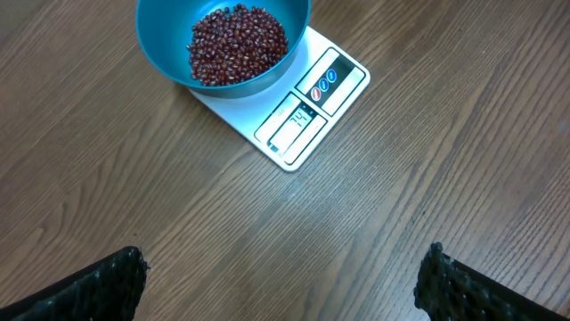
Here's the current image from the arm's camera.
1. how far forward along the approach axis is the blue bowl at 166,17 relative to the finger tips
Along where the gripper points, the separation between its tips and the blue bowl at 166,17 is 0.272 metres.
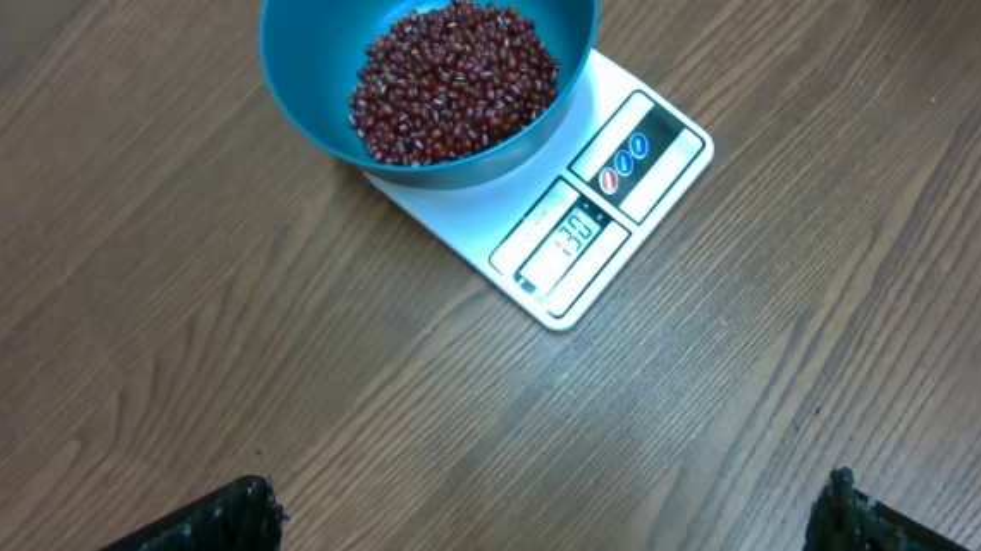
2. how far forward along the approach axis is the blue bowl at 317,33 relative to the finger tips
Along where the gripper points, the separation between its tips and the blue bowl at 317,33 is 0.266 metres.
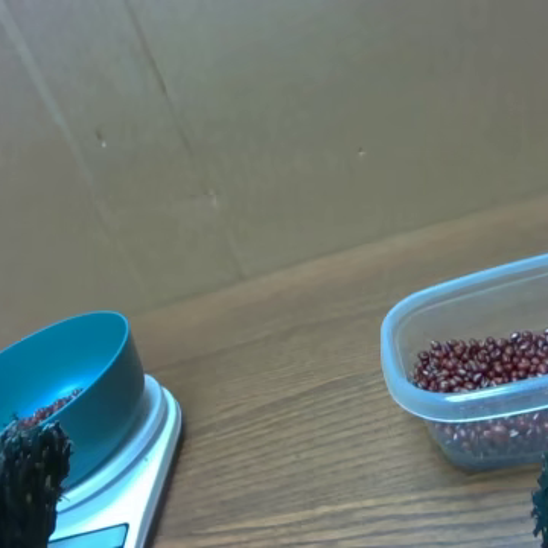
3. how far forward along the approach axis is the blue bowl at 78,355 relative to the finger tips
Along where the gripper points, the separation between its tips and the blue bowl at 78,355 is 0.295 metres.
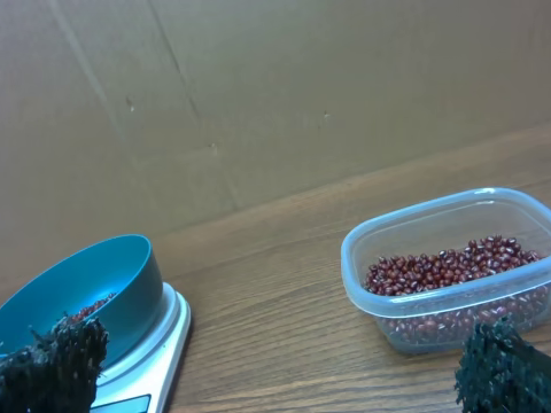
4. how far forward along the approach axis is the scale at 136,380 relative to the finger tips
Along where the gripper points, the separation between its tips and the scale at 136,380 is 0.166 metres.
